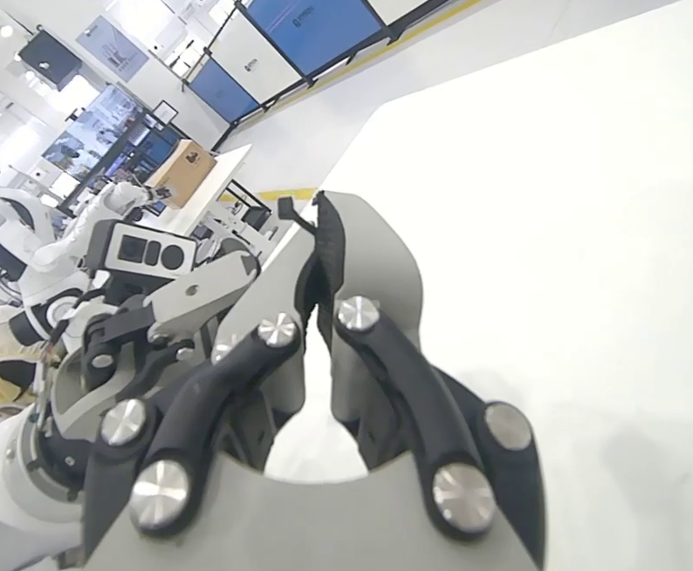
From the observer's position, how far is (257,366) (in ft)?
0.277

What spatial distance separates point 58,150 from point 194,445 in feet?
17.466

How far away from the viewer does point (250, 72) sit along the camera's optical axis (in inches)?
163.35

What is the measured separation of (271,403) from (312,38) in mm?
3985

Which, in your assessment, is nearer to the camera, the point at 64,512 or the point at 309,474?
the point at 64,512

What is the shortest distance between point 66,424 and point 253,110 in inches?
205.51

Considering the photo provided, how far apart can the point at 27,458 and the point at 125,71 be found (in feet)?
15.888

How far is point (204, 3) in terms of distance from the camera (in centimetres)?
444.9

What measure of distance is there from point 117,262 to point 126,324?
10.1 cm

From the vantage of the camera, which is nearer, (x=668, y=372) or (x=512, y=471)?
(x=512, y=471)

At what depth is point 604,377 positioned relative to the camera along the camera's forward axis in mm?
242

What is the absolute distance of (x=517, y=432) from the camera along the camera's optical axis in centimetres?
7.2

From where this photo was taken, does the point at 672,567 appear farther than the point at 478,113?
No

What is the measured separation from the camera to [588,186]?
1.005 feet

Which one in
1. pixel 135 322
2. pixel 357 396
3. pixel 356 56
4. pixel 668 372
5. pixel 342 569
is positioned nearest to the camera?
pixel 342 569

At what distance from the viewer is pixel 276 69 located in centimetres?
391.7

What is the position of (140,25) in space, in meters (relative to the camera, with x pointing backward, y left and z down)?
(-4.413, 2.628, -3.308)

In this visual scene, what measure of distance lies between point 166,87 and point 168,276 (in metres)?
4.858

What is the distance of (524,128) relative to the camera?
39.5cm

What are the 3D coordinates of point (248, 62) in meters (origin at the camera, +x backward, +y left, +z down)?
(-4.000, 1.113, -2.530)

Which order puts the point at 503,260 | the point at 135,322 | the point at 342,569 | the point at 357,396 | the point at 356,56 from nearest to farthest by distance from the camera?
1. the point at 342,569
2. the point at 357,396
3. the point at 135,322
4. the point at 503,260
5. the point at 356,56

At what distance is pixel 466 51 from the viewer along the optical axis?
200.0 centimetres

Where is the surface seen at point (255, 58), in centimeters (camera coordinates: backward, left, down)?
(-389.3, 100.8, -250.4)
